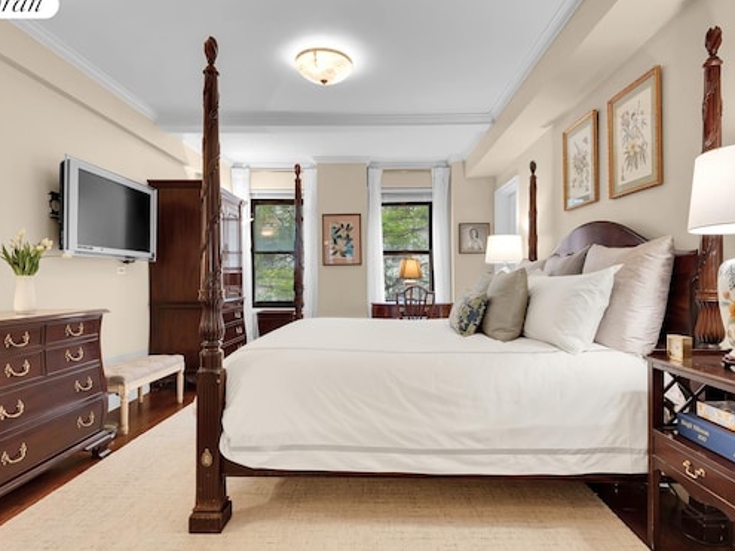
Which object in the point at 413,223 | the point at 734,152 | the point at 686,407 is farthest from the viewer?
the point at 413,223

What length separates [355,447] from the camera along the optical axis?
176 cm

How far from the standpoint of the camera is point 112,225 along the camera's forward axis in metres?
3.43

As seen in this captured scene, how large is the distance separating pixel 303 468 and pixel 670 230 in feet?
6.89

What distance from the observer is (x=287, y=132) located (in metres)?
4.56

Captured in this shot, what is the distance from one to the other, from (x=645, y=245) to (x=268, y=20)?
2484mm

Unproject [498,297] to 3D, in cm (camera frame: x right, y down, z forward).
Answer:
(70, 12, 232)

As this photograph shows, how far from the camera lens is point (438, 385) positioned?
68.7 inches

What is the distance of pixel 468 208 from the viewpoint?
5.65m

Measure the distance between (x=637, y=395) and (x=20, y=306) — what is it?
299cm

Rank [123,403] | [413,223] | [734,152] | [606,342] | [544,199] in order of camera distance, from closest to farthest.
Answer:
[734,152] → [606,342] → [123,403] → [544,199] → [413,223]

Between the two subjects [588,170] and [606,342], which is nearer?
[606,342]

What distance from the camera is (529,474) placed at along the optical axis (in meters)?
1.74

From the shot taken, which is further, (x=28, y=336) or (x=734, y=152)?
(x=28, y=336)

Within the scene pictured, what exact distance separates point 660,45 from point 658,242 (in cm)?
111

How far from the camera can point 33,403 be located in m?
2.13

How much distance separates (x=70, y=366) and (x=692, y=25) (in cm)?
357

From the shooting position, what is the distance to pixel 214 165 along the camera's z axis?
1.85m

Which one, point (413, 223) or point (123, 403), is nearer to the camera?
point (123, 403)

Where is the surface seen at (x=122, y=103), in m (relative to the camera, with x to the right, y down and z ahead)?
(-2.09, -1.47, 3.78)

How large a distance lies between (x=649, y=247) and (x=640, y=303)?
11.4 inches

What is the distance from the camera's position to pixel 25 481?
2082 millimetres

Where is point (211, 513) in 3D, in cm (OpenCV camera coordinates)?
(-62, 95, 175)
